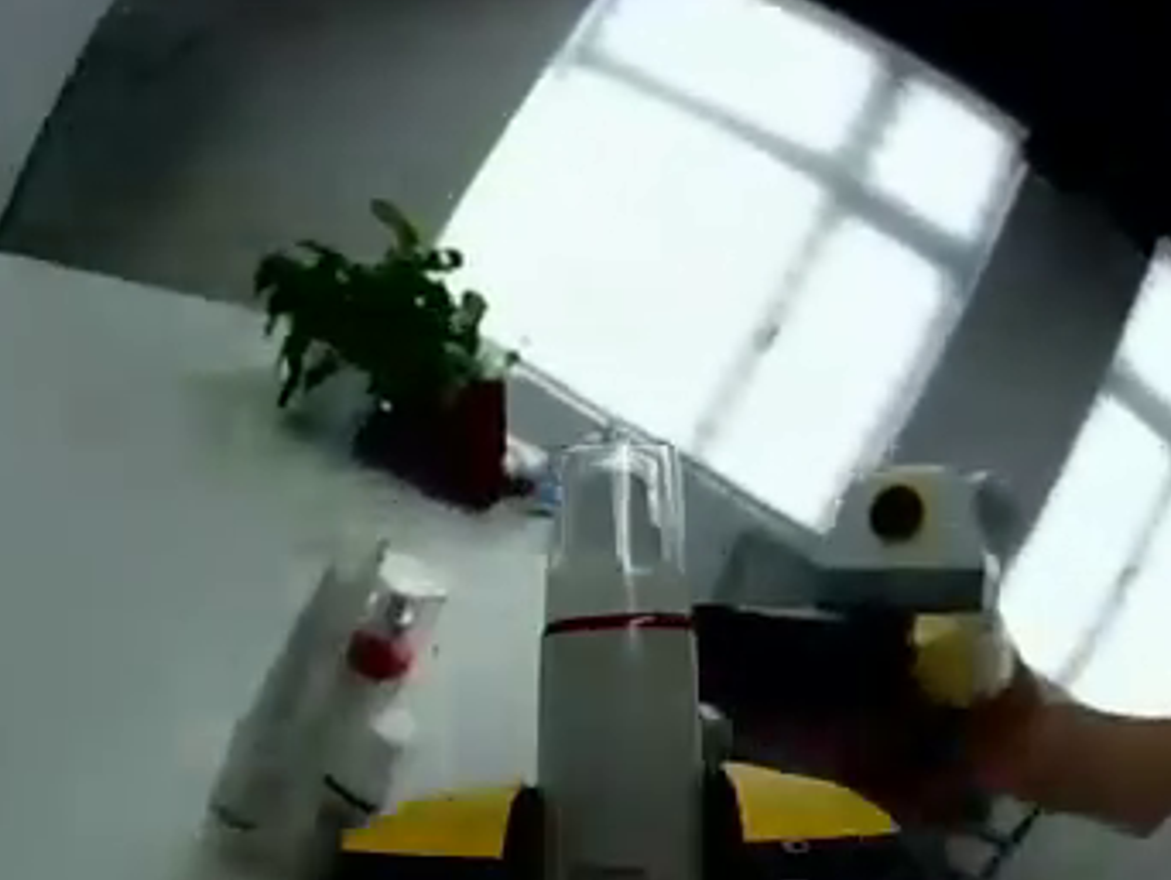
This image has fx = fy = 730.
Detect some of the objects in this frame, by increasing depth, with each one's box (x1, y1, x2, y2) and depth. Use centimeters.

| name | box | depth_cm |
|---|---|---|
| white bottle | [209, 544, 387, 873] | 28.4 |
| green potted plant | [253, 199, 507, 507] | 100.9 |

